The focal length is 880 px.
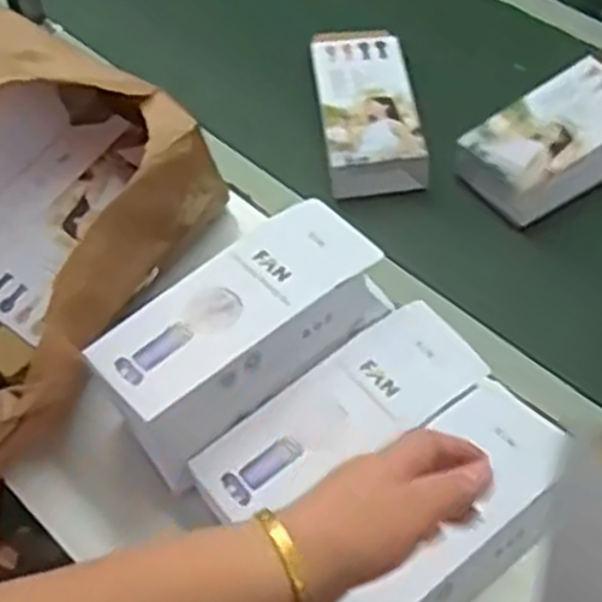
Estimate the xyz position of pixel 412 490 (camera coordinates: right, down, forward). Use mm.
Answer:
(57, 96, 458)

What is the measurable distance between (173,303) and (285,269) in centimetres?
9.6

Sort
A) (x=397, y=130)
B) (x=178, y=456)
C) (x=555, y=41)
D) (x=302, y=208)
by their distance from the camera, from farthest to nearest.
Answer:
(x=555, y=41), (x=397, y=130), (x=302, y=208), (x=178, y=456)

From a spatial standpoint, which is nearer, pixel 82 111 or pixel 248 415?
pixel 248 415

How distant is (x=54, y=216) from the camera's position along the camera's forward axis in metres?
0.792

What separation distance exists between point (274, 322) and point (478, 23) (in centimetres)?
53.3

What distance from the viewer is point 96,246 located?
2.388 feet

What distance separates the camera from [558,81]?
878 mm

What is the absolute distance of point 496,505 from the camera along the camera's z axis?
67.3 cm

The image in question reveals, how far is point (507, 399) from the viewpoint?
0.731 meters

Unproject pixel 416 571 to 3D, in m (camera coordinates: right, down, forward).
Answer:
(0.082, 0.191, 0.644)

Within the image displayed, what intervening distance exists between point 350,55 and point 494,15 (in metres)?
0.221

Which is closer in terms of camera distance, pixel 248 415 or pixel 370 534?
pixel 370 534

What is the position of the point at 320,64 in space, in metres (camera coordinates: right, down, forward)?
(0.020, -0.252, 0.923)

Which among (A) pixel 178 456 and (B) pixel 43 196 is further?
(B) pixel 43 196

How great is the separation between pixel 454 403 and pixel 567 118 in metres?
0.322

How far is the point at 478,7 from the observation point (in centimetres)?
103.9

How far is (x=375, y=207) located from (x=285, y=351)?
0.256m

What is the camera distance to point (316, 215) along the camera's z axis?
2.550 feet

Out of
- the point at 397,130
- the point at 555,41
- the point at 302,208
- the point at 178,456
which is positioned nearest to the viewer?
the point at 178,456

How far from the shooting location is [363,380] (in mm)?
733

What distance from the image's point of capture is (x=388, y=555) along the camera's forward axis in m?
0.447

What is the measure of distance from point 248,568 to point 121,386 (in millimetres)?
277
